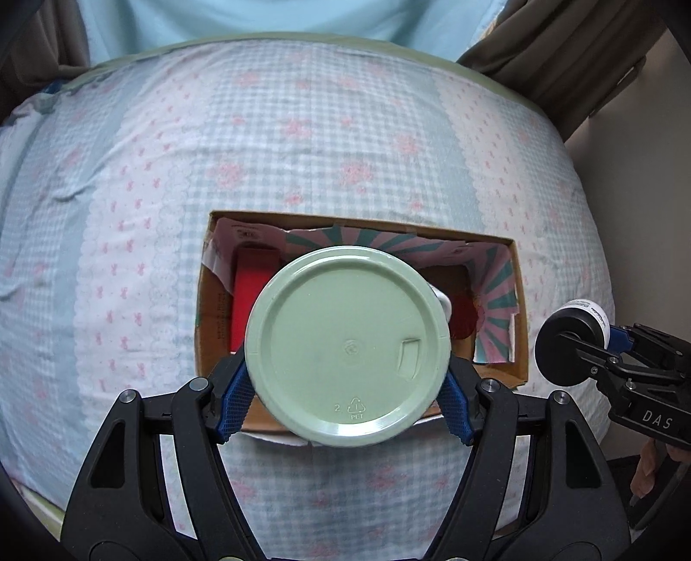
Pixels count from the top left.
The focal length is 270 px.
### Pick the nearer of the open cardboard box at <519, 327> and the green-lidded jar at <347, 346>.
the green-lidded jar

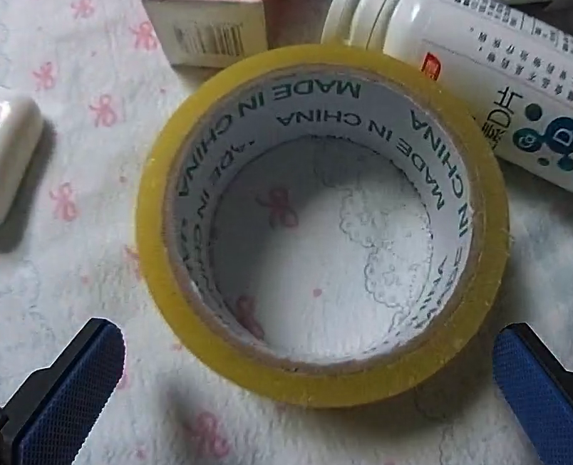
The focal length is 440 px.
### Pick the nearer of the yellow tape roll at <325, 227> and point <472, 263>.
point <472, 263>

